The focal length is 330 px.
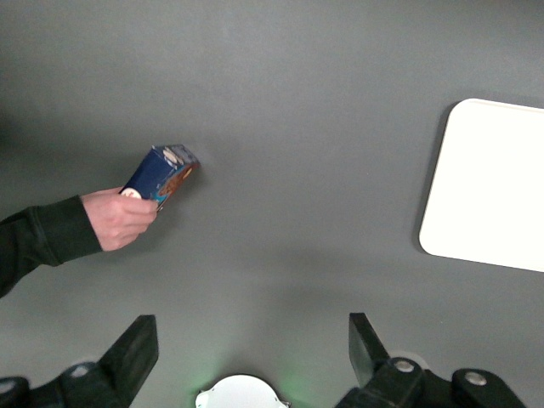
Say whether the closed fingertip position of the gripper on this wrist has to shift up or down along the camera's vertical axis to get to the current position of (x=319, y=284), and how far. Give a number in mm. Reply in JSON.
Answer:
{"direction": "down", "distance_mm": 82}

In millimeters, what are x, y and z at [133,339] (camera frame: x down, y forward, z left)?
(50, 126, 54)

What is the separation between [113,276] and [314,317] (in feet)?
1.212

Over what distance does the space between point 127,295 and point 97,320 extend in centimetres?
8.5

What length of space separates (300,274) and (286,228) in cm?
9.2

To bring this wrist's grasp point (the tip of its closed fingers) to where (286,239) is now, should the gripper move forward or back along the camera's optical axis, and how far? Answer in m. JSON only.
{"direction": "forward", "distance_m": 0.394}

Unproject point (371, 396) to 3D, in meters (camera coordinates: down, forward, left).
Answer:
(0.047, 0.082, -0.025)

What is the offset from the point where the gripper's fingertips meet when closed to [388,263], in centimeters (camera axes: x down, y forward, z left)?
(4.3, 40.3, -20.9)

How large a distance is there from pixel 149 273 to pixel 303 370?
13.84 inches

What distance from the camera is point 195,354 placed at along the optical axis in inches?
25.12

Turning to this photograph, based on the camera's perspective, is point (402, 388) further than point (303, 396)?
No

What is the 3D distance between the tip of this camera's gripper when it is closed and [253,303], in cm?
45.5

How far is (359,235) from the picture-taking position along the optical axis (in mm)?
553

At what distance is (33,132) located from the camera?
1.599ft

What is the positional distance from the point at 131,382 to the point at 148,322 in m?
0.025

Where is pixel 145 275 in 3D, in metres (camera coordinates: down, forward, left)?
(0.119, 0.581, 0.228)

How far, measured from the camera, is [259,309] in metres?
0.605

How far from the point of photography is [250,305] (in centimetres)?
60.2

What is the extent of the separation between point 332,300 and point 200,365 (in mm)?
293

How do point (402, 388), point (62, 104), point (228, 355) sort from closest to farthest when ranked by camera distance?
point (402, 388)
point (62, 104)
point (228, 355)

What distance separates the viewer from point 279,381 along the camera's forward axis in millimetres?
653

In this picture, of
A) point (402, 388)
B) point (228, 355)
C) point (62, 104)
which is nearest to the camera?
point (402, 388)

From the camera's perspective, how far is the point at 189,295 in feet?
1.952

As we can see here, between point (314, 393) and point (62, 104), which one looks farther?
point (314, 393)

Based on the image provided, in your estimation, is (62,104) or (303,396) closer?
(62,104)

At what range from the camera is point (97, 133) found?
1.599 feet

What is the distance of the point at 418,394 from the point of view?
0.307ft
